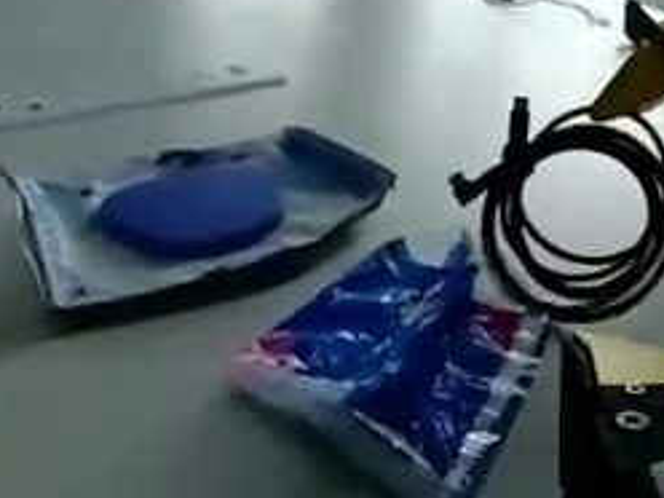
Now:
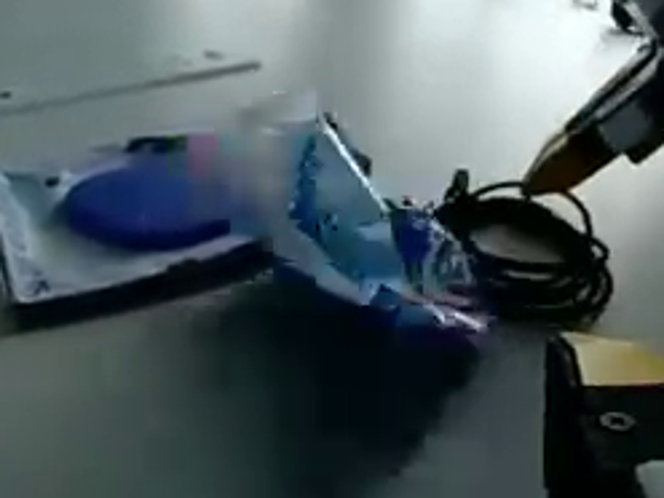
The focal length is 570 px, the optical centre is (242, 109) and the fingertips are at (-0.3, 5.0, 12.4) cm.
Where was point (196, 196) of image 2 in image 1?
[226, 208]
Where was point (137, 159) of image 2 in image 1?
[168, 171]
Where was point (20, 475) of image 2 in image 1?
[59, 473]
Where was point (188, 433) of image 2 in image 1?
[218, 437]
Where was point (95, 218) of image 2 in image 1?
[129, 227]
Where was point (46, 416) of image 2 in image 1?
[81, 418]
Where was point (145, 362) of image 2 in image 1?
[180, 367]
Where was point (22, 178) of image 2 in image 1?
[56, 187]
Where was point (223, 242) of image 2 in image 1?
[253, 251]
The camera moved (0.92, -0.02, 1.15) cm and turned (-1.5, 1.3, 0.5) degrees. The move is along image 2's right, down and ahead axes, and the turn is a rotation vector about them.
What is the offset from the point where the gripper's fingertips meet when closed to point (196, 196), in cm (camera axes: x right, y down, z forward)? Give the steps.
Same point in image 1: (226, 208)
Lens distortion: small
With the camera's turn undone = (226, 208) rotated by (1.5, -1.3, -0.5) degrees = (214, 193)
Parallax in x = 214 - 196 = 18 px
Pixels from centre = 214 - 242 = -28 px
Depth = (focal length * move right - pixels from centre * move ahead) / parallax = (570 * 0.92 - (-28) * 1.15) / 18 = (524.4 - (-32.2)) / 18 = 556.6 / 18 = 30.9 cm
Right of the camera = (x - centre x) * depth / focal length = (196 - 242) * 30.9 / 570 = -2.5 cm
Down from the camera = (y - centre y) * depth / focal length = (196 - 109) * 30.9 / 570 = 4.7 cm
From the fingertips = (right, down, depth) - fingertips = (-2.5, 4.7, 30.9) - (-0.3, 5.0, 12.4) = (-2.2, -0.3, 18.5) cm
Would the fingertips close on that exact spot? no
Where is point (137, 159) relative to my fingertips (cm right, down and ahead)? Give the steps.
Same point in image 1: (168, 171)
Lens distortion: small
With the camera's turn undone = (168, 171) rotated by (1.5, -1.3, -0.5) degrees = (155, 157)
Parallax in x = 155 - 137 = 18 px
Pixels from centre = 155 - 242 = -87 px
Depth = (focal length * move right - pixels from centre * move ahead) / parallax = (570 * 0.92 - (-87) * 1.15) / 18 = (524.4 - (-100.05)) / 18 = 624.45 / 18 = 34.7 cm
Right of the camera = (x - centre x) * depth / focal length = (137 - 242) * 34.7 / 570 = -6.4 cm
Down from the camera = (y - centre y) * depth / focal length = (159 - 109) * 34.7 / 570 = 3.0 cm
From the fingertips = (right, down, depth) - fingertips = (-6.4, 3.0, 34.7) - (-0.3, 5.0, 12.4) = (-6.1, -2.0, 22.3) cm
Would the fingertips close on that exact spot? no
